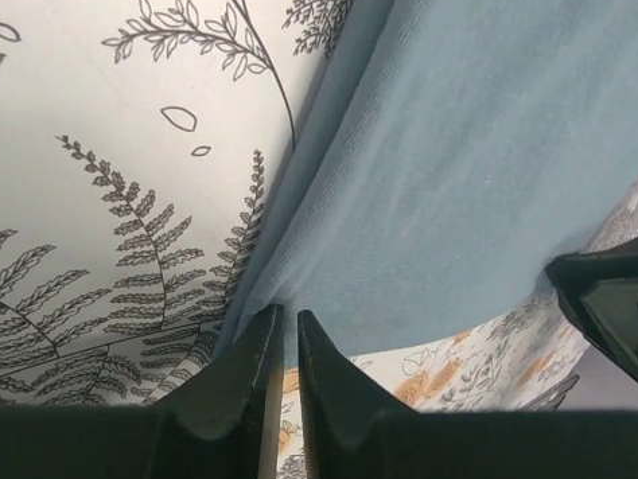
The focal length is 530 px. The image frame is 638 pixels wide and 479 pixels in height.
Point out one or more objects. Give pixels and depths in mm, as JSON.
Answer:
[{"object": "shirt", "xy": [517, 129], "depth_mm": 187}]

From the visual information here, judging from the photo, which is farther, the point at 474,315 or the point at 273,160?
the point at 474,315

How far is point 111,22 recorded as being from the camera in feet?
0.271

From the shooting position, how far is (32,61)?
0.077 m

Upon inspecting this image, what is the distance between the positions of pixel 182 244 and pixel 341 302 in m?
0.069

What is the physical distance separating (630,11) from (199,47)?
0.565 ft

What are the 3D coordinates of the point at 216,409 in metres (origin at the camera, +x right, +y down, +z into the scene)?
(-0.015, 0.025, 0.076)

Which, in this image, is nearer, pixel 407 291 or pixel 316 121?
pixel 316 121

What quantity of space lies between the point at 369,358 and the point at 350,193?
102 millimetres

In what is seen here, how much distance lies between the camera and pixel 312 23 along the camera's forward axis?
0.111 metres

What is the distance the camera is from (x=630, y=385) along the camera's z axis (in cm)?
68.4

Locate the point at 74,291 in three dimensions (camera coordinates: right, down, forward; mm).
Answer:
(-49, 10, 103)

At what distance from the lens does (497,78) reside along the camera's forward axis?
0.530 ft

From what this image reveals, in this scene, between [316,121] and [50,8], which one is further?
[316,121]

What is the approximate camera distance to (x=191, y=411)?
0.075 meters

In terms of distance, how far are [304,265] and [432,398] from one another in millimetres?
211

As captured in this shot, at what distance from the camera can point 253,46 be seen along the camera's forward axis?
0.339 feet

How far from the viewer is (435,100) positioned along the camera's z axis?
14.6cm
